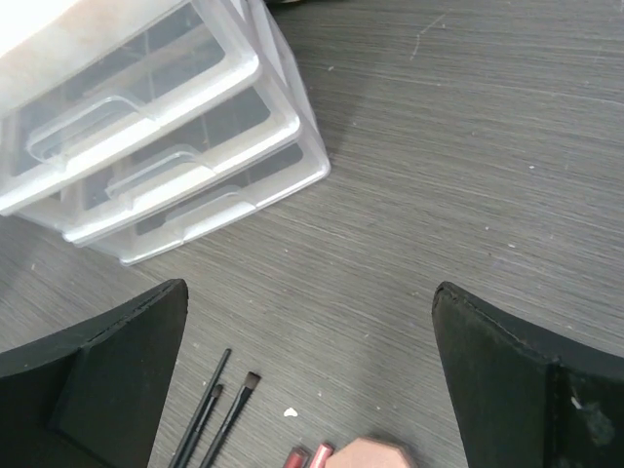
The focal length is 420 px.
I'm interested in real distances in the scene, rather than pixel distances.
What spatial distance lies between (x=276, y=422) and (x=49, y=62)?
27.6cm

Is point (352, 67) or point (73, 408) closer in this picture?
point (73, 408)

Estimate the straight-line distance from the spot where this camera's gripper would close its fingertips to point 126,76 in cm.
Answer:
18.7

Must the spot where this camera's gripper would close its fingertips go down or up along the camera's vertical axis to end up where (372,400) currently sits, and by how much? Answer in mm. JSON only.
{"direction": "down", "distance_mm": 99}

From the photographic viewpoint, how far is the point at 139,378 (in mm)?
110

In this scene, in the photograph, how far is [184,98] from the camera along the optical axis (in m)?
0.273

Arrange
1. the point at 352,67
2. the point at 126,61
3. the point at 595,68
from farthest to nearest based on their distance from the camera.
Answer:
1. the point at 352,67
2. the point at 595,68
3. the point at 126,61

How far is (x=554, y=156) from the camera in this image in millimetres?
311

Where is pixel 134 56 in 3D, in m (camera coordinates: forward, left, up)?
(0.240, 0.101, 0.101)

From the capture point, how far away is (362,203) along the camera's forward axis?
357 mm

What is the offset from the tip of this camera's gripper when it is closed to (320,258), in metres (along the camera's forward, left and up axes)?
(0.205, -0.009, -0.001)

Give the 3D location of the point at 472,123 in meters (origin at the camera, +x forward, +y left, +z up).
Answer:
(0.345, -0.132, 0.091)

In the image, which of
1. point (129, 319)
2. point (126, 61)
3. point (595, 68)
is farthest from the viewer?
point (595, 68)

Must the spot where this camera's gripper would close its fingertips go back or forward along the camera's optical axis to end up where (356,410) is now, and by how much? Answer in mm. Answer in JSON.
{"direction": "forward", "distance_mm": 151}

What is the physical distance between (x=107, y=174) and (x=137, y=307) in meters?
0.236

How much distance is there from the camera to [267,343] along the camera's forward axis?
344mm

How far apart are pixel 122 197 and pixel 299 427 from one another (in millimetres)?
228

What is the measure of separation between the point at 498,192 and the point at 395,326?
0.128m

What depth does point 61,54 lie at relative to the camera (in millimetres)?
218

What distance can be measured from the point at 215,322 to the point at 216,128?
6.59 inches

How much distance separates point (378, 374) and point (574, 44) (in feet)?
0.997

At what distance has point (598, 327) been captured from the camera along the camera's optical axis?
263 mm

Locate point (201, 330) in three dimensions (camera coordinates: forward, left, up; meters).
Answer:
(0.373, 0.098, -0.085)

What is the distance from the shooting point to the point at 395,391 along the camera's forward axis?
0.967 feet

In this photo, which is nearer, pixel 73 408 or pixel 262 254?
pixel 73 408

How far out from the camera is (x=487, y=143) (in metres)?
0.334

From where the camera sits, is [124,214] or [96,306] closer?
[124,214]
